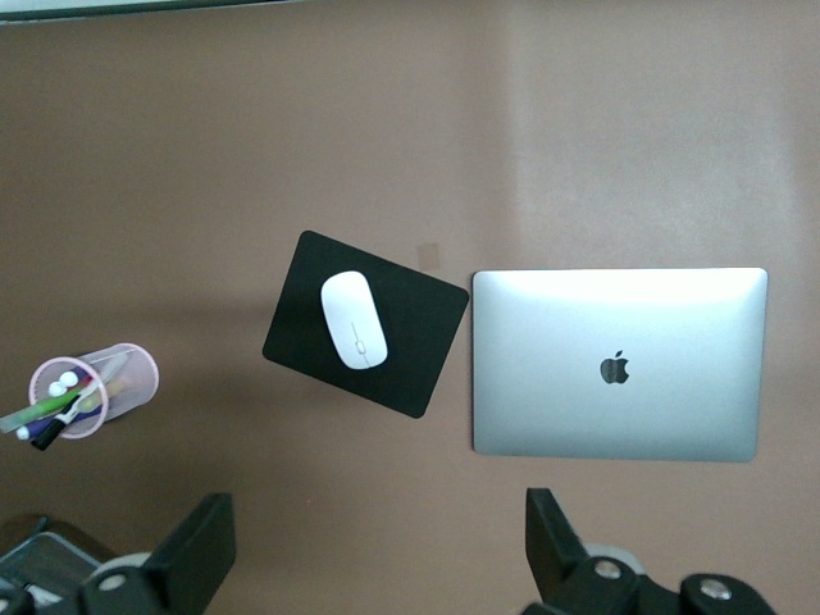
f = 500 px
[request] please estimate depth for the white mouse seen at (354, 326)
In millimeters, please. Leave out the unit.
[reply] 554
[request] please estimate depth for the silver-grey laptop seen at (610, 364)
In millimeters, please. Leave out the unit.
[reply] 539
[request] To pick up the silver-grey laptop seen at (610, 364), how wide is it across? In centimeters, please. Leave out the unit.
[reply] 20.9
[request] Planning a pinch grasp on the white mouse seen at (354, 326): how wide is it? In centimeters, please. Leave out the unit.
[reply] 5.8
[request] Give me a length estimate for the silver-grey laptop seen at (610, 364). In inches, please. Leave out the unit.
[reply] 11.9
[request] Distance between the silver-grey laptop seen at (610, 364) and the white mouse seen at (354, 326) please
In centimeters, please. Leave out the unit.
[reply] 28.4
